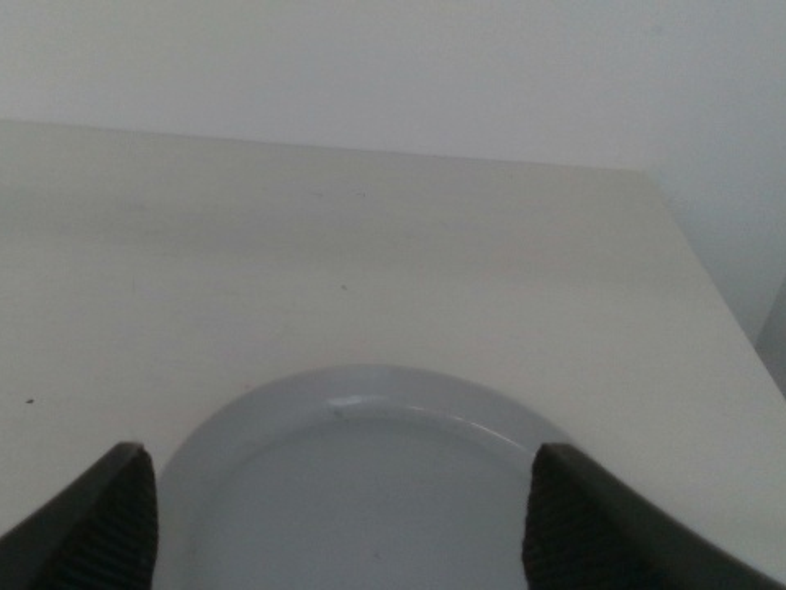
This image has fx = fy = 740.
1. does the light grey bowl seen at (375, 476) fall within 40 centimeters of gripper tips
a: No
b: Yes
b
